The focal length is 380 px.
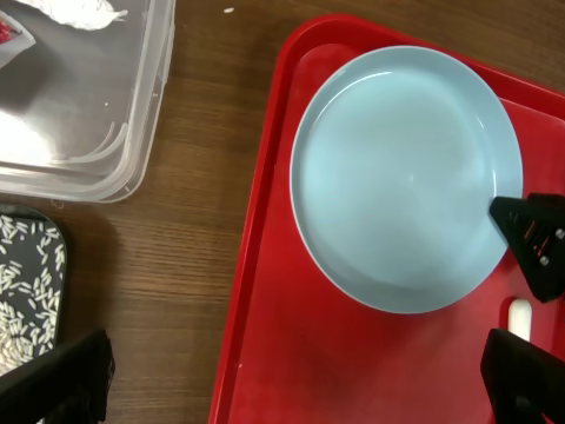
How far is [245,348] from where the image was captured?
256 mm

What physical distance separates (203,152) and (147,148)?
1.31 inches

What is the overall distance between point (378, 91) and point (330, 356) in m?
0.19

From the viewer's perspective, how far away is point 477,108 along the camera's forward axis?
0.907ft

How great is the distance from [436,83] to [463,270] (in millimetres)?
140

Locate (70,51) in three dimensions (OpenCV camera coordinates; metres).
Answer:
(-0.123, -0.093, 0.226)

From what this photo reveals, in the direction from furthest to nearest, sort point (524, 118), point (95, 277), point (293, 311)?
point (524, 118)
point (293, 311)
point (95, 277)

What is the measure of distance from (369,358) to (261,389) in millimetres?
81

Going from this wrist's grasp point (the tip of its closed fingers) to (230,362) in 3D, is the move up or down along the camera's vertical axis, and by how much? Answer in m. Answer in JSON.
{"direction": "down", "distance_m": 0.063}

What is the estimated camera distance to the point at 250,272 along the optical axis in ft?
0.82

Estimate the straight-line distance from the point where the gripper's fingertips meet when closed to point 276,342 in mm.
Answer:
174

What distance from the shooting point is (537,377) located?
7.1 cm

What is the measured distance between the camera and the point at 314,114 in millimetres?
253

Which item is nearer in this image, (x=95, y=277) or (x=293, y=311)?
(x=95, y=277)

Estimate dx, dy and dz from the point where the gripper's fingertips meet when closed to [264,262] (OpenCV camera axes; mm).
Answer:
(-16, -1, 162)

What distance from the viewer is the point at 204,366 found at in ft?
0.83

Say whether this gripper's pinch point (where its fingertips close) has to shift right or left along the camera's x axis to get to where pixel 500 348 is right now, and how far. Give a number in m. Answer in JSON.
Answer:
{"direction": "right", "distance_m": 0.047}

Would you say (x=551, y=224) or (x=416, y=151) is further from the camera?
(x=416, y=151)

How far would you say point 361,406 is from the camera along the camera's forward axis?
277 mm

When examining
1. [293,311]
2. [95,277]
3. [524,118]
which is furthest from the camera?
[524,118]

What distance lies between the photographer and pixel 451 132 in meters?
0.28

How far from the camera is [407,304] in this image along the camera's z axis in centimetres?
26.4

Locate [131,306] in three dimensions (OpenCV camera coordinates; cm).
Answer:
(-9.4, 5.9, 24.1)

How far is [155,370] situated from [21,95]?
0.18 metres

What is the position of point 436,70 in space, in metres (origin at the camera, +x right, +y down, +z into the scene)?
(0.112, -0.103, 0.271)

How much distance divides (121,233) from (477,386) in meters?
0.29

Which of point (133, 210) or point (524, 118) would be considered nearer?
point (133, 210)
